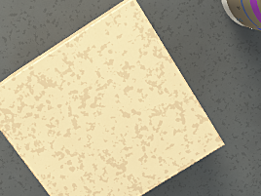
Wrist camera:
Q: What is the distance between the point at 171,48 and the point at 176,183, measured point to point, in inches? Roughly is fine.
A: 4
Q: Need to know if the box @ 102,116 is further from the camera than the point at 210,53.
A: No
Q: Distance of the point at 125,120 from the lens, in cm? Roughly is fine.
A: 24
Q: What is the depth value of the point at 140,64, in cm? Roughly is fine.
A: 23
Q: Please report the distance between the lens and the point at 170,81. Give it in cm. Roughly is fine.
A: 23
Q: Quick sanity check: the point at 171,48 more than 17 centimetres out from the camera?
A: Yes
